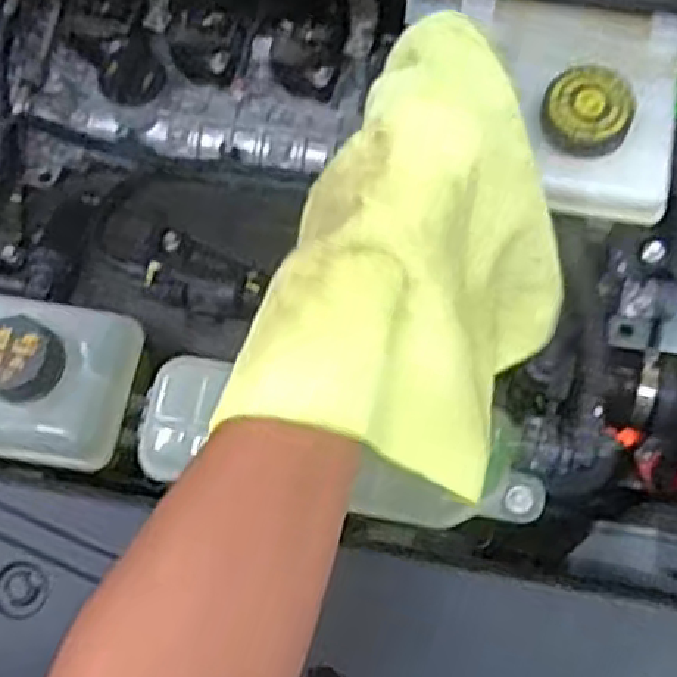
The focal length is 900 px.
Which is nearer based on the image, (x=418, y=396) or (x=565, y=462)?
(x=418, y=396)

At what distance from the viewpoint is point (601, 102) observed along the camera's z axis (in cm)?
50.3

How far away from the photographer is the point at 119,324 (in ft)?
2.099

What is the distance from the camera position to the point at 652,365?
25.90 inches

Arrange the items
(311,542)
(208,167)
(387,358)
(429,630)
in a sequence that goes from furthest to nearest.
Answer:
(208,167)
(429,630)
(387,358)
(311,542)

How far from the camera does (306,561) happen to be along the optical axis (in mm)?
369

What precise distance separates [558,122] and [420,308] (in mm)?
163

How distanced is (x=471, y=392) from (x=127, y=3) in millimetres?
496

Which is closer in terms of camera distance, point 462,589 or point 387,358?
point 387,358

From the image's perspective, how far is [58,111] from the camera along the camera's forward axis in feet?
2.486

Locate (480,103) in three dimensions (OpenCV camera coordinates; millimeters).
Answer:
(68, -113, 435)

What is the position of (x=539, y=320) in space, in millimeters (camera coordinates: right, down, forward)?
(117, -11, 524)

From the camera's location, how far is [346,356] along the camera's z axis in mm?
397

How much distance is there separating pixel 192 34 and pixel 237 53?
0.133ft

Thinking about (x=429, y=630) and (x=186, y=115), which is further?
(x=186, y=115)

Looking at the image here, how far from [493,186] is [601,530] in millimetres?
250

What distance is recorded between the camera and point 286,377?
0.388 meters

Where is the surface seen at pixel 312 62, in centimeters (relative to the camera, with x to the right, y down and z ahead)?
(-2.1, -22.5, 74.1)

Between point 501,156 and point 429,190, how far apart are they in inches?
2.17

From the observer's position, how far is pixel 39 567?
522 millimetres

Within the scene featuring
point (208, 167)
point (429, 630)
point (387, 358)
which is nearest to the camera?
point (387, 358)

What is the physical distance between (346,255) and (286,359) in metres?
0.057

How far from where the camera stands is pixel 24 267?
2.280 feet
